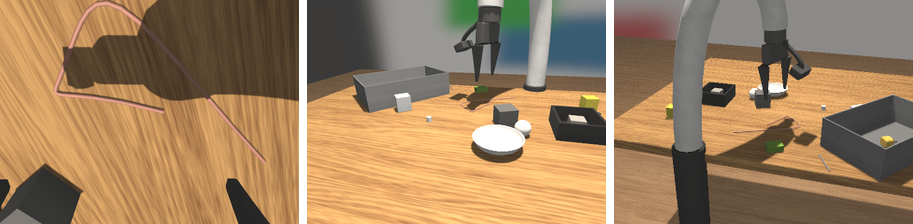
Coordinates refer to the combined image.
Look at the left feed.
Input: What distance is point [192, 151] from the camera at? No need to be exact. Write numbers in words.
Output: twenty-two centimetres
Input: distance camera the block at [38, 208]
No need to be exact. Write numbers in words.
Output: nineteen centimetres
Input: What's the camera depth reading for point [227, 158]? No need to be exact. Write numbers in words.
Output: twenty-two centimetres
